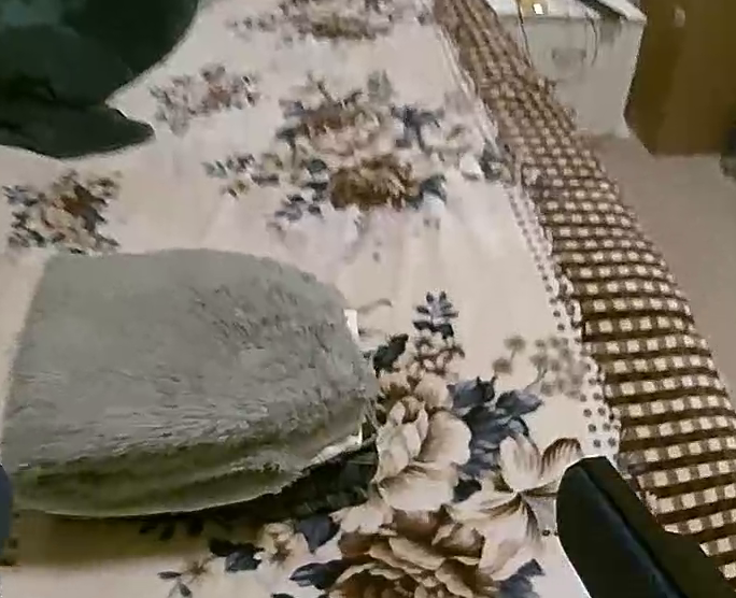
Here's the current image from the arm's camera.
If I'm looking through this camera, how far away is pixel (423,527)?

About 56.9 centimeters.

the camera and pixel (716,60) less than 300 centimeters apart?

Yes.

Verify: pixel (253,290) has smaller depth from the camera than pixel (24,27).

Yes.

